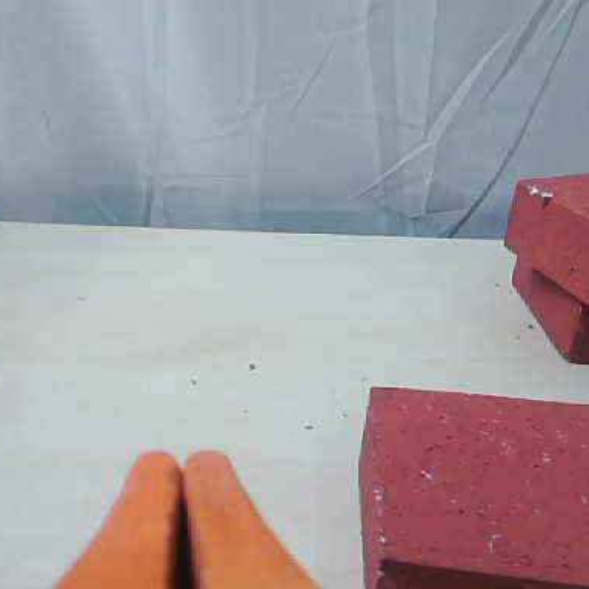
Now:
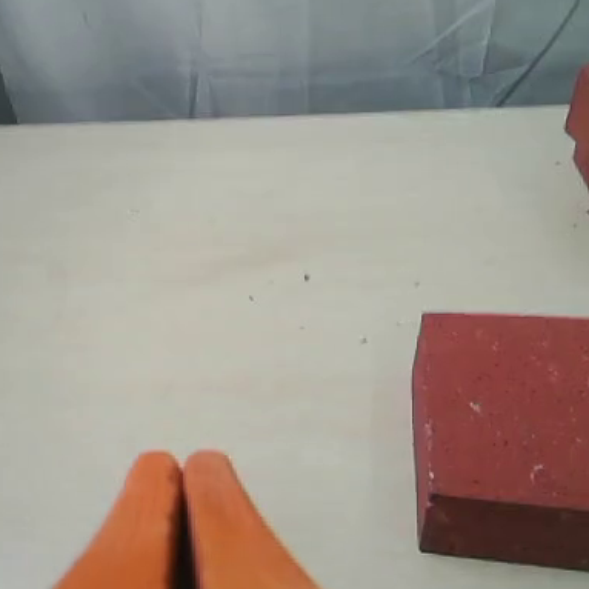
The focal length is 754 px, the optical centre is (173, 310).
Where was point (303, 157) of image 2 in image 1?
[252, 265]
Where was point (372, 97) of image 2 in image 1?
[320, 225]
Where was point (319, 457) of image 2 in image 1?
hidden
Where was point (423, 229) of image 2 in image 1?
[369, 332]
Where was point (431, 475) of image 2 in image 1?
[382, 541]
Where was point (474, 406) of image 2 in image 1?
[426, 474]
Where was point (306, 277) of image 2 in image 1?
[252, 367]
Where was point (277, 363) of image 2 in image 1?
[216, 444]
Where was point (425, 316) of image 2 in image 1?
[373, 389]
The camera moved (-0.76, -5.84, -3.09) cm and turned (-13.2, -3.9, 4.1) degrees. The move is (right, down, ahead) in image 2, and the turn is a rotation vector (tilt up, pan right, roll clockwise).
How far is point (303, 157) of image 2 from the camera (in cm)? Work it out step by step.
Match in image 1: (252, 265)
Lens distortion: small
Corrected for the turn = (252, 265) rotated by (13.2, 3.9, -4.1) degrees = (299, 76)
Parallax in y = 76 - 157 = -81 px
Pixels from centre = 76 - 310 = -234 px
Depth = (focal length · move down - pixels from centre · move ahead) / parallax = (754 · (-5.84) - (-234) · (-3.09)) / (-81) = (-4403.36 - 723.06) / (-81) = -5126.42 / (-81) = 63.3 cm
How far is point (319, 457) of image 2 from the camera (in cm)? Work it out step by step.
Match in image 1: hidden, so can't triangulate
Depth by eye ≈ 40.2 cm
